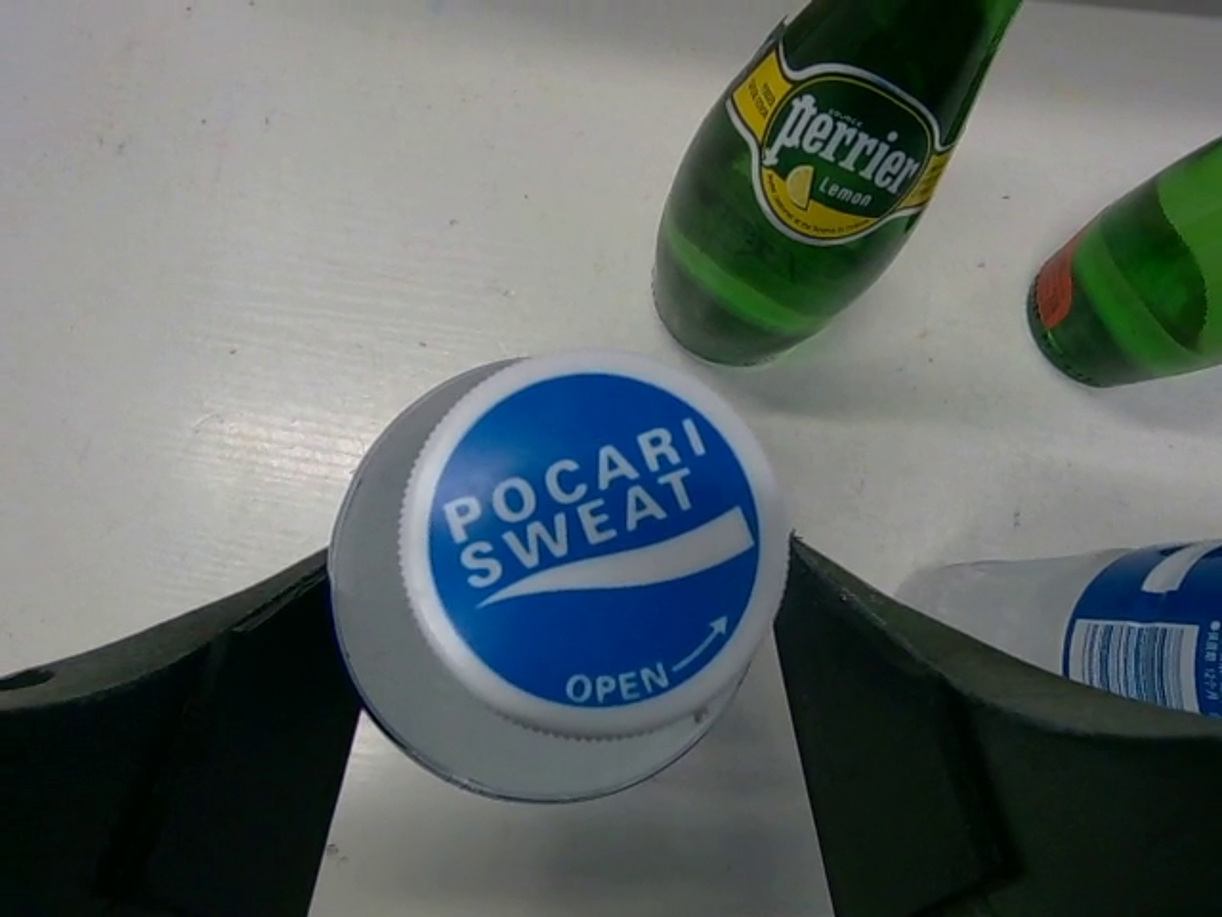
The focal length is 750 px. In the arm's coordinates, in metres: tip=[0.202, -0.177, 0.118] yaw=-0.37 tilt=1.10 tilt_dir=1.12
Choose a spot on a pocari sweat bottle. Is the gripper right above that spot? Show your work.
Pocari sweat bottle: at (583, 516)
Going straight down, the gripper lands at: (578, 552)
Gap right in the image ≈ -0.007 m
Gap up in the image ≈ -0.001 m
Image right, in the arm's axes = (cos(yaw), sin(yaw)) = (cos(-0.37), sin(-0.37)) = (0.932, -0.362)
Image up, in the arm's axes = (-sin(yaw), cos(yaw)) = (0.362, 0.932)
Move = gap right × image right + gap up × image up = -0.007 × (0.932, -0.362) + (-0.001) × (0.362, 0.932) = (-0.007, 0.002) m
Goal = tip + move = (0.202, -0.177) + (-0.007, 0.002) = (0.195, -0.175) m
Length of the move = √((-0.007)² + 0.002²) = 0.007 m
Lined up (within 0.02 m)? 0.007 < 0.02, so yes
